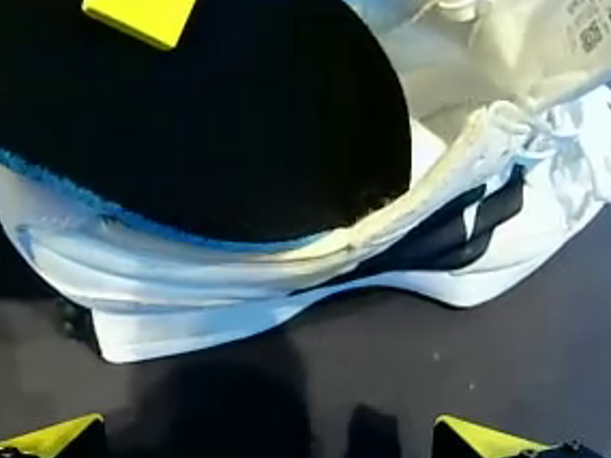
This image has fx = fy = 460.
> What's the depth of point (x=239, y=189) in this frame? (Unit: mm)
approximately 90mm
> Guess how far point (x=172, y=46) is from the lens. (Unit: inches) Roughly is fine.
approximately 3in
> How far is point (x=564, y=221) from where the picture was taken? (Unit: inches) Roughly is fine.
approximately 7in
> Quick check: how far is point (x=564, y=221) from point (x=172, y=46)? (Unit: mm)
approximately 174mm
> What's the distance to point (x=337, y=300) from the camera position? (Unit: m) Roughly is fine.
approximately 0.19m
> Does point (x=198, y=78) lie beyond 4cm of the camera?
yes
